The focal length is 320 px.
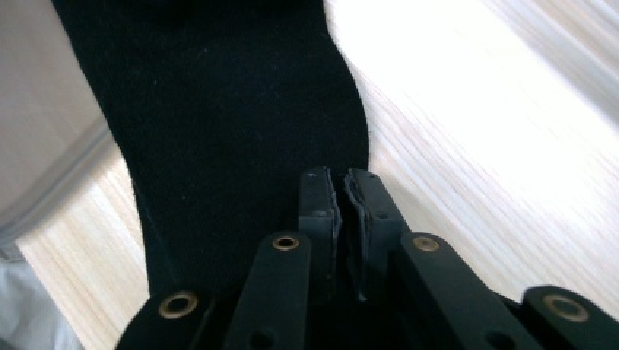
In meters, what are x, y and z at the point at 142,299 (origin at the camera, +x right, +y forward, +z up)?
(-0.064, 0.121, -0.048)

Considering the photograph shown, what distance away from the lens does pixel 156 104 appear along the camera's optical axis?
10.8 centimetres

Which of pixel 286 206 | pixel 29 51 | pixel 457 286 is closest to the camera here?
pixel 457 286

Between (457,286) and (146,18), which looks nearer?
(457,286)

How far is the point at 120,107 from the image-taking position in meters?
0.111

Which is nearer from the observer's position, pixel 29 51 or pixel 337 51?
pixel 337 51

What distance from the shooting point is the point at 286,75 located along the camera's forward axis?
10.5 cm

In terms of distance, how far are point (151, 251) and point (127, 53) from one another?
0.229ft

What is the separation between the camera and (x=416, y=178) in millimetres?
111

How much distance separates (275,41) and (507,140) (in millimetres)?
86

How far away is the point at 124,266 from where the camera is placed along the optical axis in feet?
0.404

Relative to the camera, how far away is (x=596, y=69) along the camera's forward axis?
107 millimetres

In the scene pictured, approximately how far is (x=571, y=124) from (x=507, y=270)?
2.12 inches

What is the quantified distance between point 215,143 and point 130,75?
40mm

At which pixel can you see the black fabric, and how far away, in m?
(234,110), 0.106 m

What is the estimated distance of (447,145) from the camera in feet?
0.364

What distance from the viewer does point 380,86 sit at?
116 millimetres

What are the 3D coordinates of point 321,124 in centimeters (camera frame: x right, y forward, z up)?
(0.4, 10.3, 1.6)
